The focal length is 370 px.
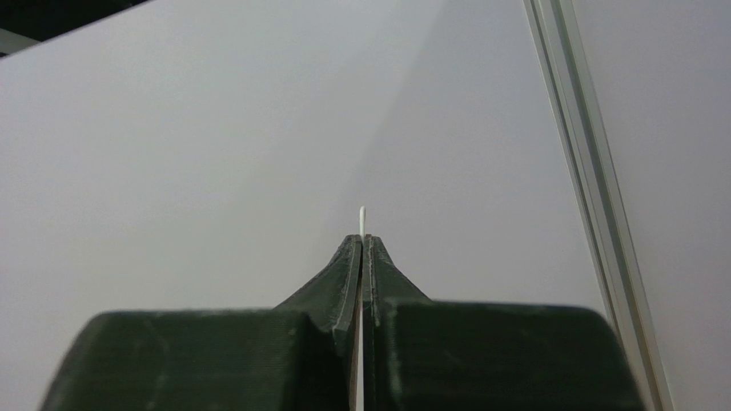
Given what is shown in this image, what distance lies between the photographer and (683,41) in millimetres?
330

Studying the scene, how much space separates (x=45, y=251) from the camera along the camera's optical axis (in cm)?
45.1

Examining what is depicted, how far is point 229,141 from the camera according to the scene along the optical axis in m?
0.42

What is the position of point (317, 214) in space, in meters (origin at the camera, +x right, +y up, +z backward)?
(-0.049, -0.012, -0.422)

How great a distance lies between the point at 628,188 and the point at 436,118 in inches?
7.94

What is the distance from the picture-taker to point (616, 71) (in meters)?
0.34

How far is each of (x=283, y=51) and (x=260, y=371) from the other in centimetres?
41.4

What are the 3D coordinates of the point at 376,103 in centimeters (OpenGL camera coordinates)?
(1.6, 10.9, -39.7)

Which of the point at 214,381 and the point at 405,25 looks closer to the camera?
the point at 214,381

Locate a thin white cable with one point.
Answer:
(362, 217)

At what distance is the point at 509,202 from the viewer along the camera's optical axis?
0.40 meters

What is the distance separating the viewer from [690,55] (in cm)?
33.0

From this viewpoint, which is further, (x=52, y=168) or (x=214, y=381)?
(x=52, y=168)

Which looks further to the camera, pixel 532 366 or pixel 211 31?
pixel 211 31

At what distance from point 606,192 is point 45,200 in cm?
63.5

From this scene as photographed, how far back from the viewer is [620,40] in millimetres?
338

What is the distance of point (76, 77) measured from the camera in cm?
42.0

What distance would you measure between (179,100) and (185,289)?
22.3 cm
